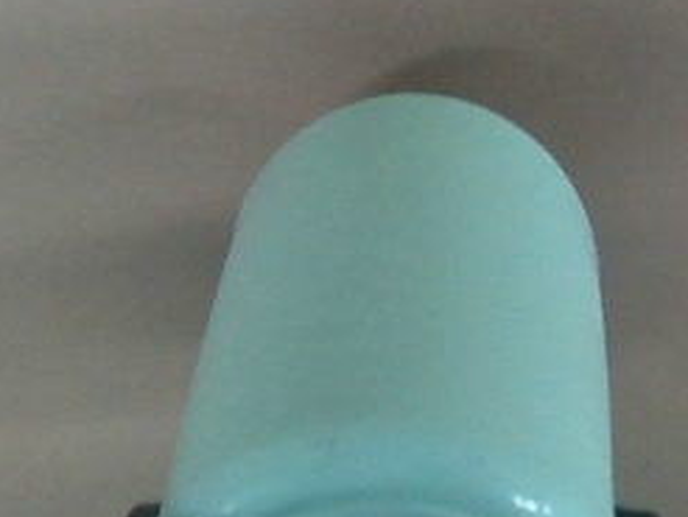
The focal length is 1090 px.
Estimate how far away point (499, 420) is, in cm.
12.7
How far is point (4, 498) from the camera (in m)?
0.29
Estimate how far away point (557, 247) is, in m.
0.17
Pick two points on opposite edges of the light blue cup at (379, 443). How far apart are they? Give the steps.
Actual size ~ 5.5 cm
Opposite edges: (187, 405), (610, 490)
Size in pixels = sqrt((610 - 187)**2 + (490 - 405)**2) = 431 px
